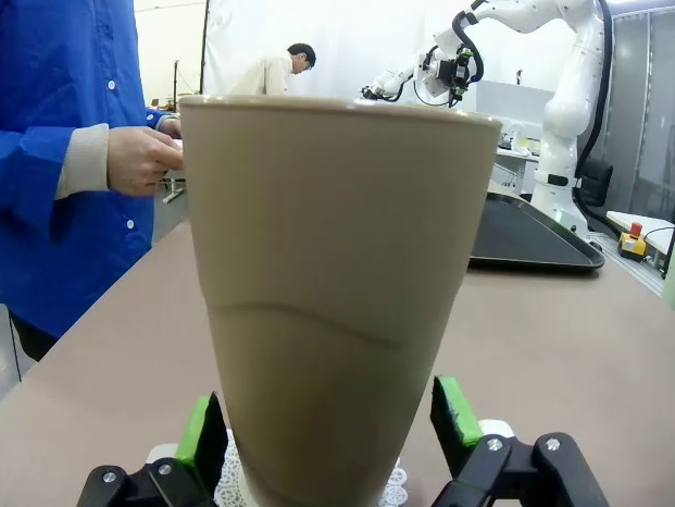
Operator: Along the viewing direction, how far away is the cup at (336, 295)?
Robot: 8.0 cm
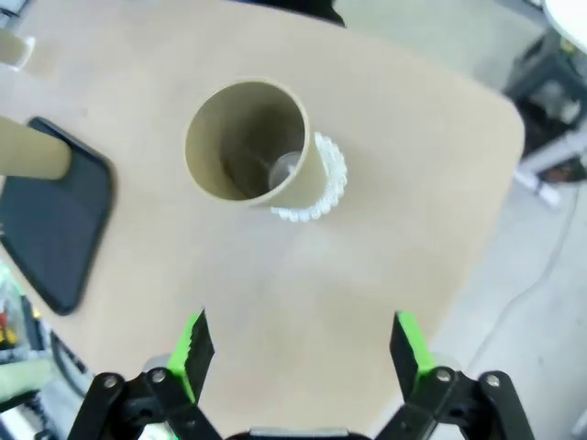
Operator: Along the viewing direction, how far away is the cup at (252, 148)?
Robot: 30.7 cm
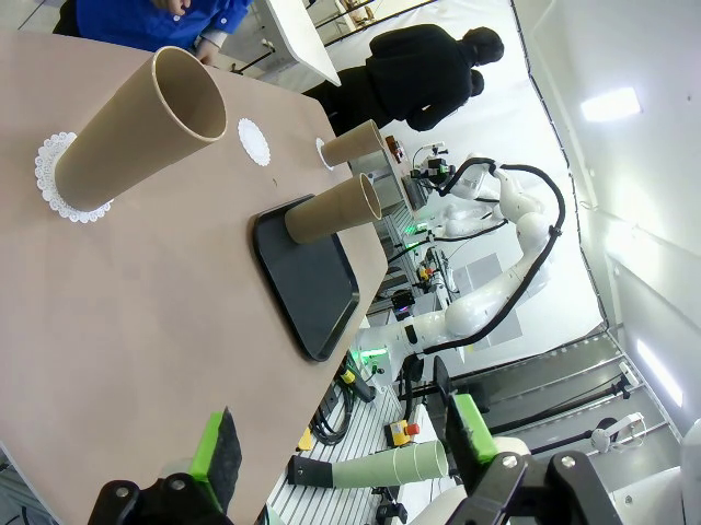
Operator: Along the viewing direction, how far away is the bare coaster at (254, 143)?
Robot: 69.2 cm
